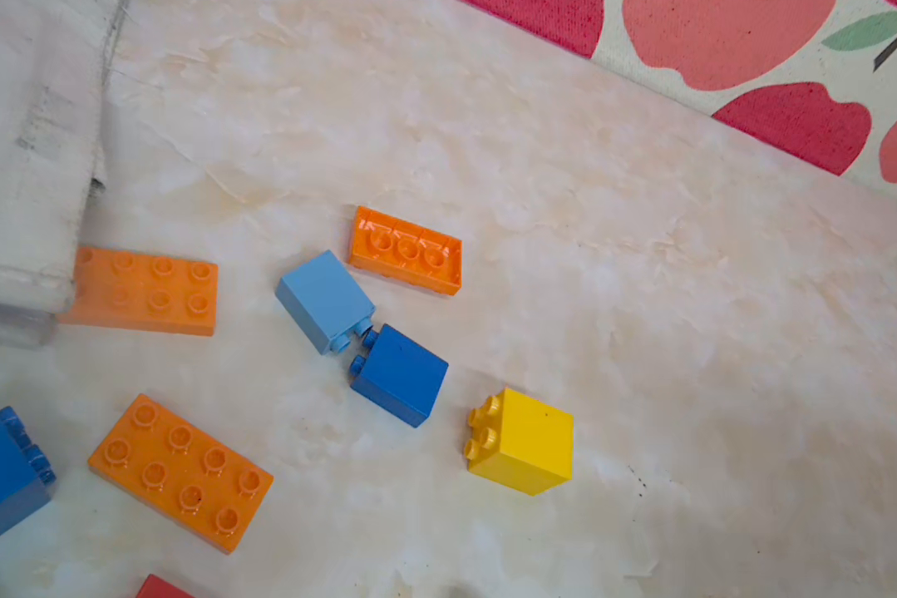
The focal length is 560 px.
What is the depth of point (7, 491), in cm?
17.9
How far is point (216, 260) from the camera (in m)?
0.278
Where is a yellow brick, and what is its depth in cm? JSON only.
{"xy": [519, 449], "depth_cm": 25.7}
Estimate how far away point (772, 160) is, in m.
0.548
